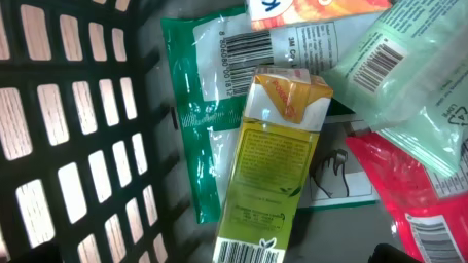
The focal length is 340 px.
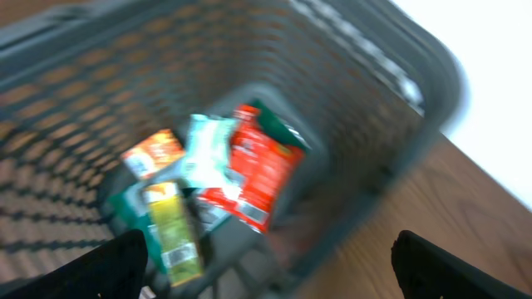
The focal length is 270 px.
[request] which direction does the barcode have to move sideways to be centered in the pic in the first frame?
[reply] left
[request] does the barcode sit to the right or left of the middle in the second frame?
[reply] left
